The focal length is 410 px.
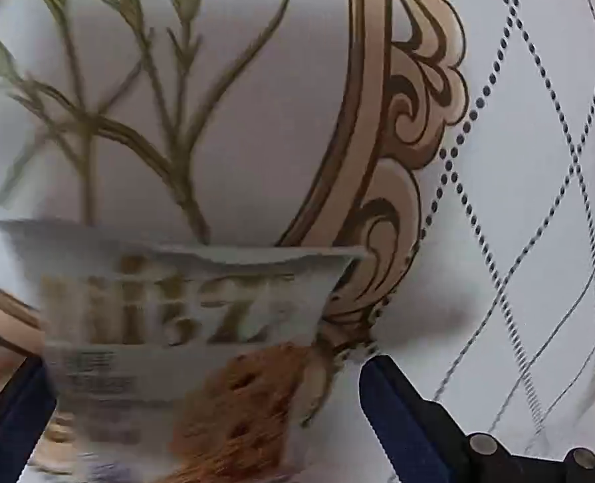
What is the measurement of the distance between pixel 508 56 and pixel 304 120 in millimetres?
74

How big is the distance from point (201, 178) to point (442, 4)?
0.260ft

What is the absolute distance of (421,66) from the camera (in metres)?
0.095

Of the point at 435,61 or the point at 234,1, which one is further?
the point at 435,61

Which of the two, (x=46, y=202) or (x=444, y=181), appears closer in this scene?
(x=46, y=202)

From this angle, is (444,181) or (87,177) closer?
(87,177)

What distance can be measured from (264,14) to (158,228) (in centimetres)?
5.0

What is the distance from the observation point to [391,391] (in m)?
0.096

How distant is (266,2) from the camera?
75 millimetres

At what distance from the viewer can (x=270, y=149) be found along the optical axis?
0.086 metres

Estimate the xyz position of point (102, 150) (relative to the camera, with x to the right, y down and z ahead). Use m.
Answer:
(-0.037, -0.018, 0.072)

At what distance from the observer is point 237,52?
0.076m

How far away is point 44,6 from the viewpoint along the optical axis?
0.058m

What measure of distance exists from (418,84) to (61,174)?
0.086 m

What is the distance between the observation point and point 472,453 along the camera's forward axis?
7.2 cm

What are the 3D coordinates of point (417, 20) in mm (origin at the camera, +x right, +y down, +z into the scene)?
(33, -55, 91)

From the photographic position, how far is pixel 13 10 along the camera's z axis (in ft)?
0.181

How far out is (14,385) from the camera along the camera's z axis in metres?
0.072

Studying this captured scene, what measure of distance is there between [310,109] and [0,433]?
96mm

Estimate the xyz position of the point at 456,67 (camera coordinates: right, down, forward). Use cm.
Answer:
(4.6, -4.6, 9.9)

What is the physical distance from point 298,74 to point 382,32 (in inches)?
1.01
